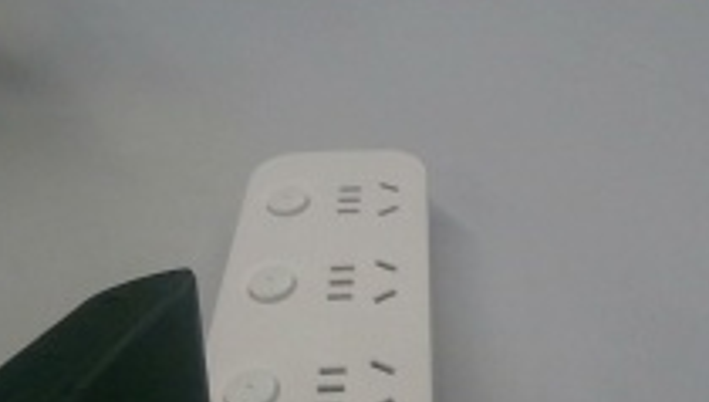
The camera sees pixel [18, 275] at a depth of 30.4 cm.
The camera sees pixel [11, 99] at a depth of 41.1 cm.
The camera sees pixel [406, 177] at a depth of 28.1 cm.
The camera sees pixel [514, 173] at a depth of 33.1 cm.
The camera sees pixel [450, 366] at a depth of 24.8 cm.
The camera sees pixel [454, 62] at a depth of 41.5 cm.
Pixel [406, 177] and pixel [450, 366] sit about 7.5 cm from each other.
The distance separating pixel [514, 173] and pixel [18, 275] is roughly 20.9 cm.
